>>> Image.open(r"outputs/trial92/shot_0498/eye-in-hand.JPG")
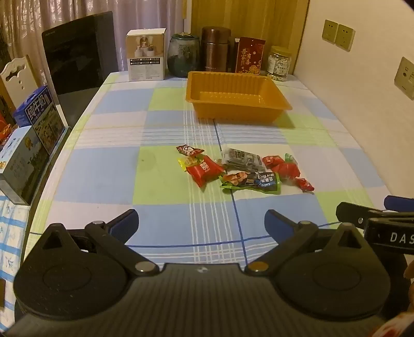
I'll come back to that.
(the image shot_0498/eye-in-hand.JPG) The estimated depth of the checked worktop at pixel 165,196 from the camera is 32.8 cm.
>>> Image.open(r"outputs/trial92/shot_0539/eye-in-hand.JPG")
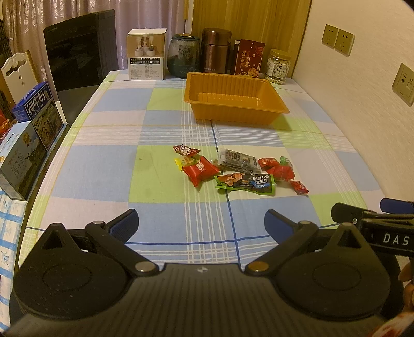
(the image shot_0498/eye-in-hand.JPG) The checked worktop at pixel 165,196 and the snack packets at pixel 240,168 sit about 15.2 cm from each other.
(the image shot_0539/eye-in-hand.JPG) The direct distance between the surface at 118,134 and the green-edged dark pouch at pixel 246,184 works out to 31.2 cm.
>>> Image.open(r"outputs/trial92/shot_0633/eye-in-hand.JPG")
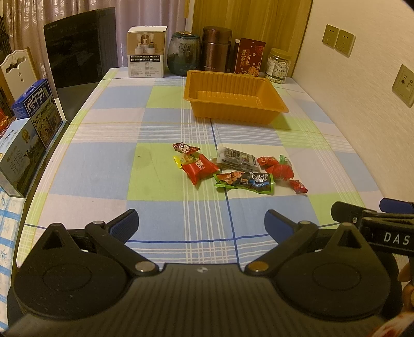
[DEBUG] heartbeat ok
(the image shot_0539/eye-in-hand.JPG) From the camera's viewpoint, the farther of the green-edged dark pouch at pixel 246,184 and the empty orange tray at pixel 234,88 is the empty orange tray.
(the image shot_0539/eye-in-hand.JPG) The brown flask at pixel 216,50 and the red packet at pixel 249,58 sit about 13.5 cm from each other.
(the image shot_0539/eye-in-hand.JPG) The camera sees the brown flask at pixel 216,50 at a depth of 62.2 cm.
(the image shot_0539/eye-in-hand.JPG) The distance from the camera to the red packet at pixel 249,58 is 65.6 cm.
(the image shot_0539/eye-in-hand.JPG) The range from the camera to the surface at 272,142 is 45.9 cm.
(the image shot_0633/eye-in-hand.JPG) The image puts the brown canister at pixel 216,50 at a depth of 62.3 cm.
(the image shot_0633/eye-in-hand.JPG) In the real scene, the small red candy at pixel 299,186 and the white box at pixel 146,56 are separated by 61.4 cm, point to point.
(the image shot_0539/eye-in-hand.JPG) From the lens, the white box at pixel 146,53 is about 57.0 cm away.
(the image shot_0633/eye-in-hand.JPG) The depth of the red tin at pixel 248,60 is 66.0 cm.
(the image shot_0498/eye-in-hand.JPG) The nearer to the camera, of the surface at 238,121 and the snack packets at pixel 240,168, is the snack packets at pixel 240,168.
